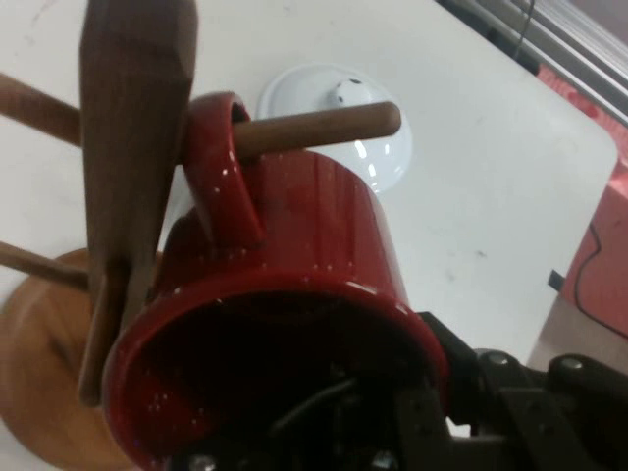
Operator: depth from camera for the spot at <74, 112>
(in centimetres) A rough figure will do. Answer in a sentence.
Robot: The spot at <74, 112> appears at a camera distance of 16 cm.
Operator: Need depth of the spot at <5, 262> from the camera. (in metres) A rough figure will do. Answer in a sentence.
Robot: Seen from the camera, the spot at <5, 262> lies at a depth of 0.25 m.
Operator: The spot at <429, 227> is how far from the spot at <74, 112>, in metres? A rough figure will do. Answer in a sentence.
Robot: As the crow flies, the spot at <74, 112> to the spot at <429, 227> is 0.41 m.
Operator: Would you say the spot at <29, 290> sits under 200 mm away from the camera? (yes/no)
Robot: no
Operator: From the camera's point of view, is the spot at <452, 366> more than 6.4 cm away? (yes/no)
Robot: yes
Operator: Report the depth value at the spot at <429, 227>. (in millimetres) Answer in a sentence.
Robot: The spot at <429, 227> has a depth from the camera of 535 mm.
